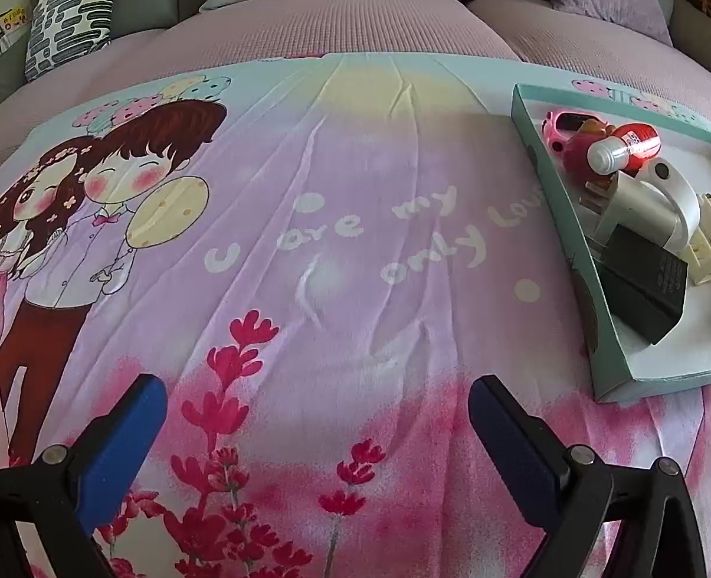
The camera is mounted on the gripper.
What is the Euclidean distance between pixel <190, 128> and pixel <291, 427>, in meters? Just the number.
0.258
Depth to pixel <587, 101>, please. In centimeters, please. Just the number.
22.6
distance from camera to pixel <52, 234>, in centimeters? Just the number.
21.4
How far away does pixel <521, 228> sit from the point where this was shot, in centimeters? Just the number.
19.0
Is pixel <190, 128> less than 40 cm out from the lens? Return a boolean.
True
